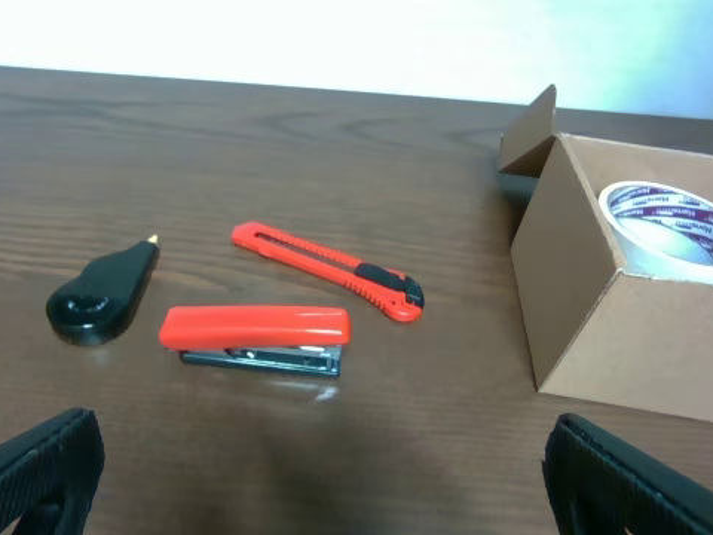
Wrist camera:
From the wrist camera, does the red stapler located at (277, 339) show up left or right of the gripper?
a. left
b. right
a.
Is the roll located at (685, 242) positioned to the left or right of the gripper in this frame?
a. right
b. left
a.
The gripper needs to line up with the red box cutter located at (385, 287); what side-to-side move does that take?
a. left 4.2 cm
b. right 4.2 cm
b.
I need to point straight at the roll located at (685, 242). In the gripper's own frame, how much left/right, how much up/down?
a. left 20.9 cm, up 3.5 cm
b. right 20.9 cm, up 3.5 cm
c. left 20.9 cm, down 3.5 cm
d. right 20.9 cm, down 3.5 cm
d.
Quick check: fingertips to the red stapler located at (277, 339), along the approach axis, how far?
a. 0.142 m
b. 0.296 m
a.
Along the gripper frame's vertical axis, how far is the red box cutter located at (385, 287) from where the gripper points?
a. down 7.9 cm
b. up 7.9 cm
a.
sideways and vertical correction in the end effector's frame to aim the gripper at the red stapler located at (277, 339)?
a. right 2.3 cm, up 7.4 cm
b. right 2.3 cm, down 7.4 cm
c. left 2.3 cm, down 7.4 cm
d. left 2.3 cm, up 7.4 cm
c.
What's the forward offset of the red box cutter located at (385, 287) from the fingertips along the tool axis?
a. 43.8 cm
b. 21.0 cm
b.
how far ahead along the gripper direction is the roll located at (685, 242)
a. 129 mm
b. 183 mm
b.
